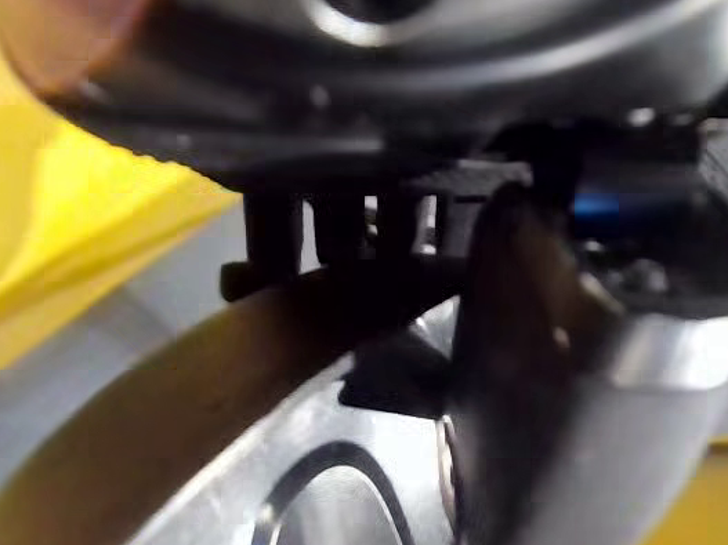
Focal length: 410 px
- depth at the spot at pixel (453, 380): 7.6 centimetres
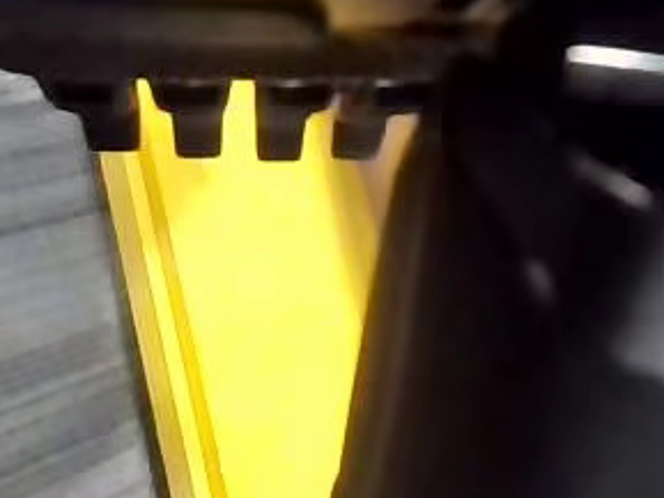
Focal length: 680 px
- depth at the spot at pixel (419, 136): 6.3 centimetres
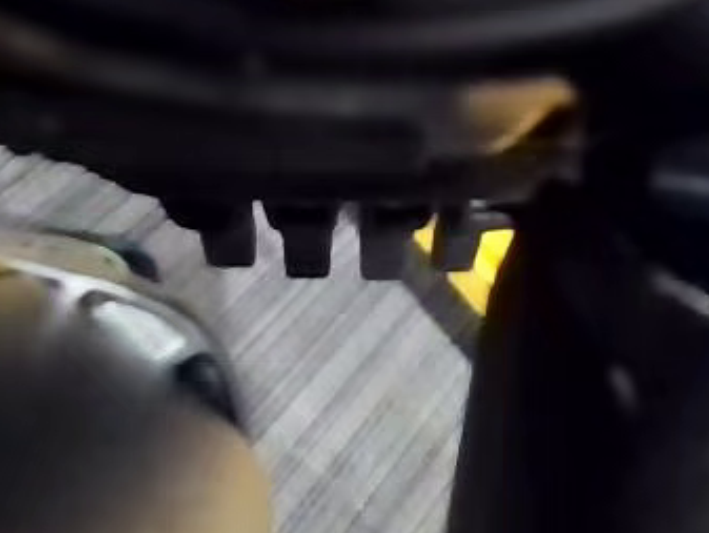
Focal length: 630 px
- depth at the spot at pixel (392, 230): 10.7 centimetres
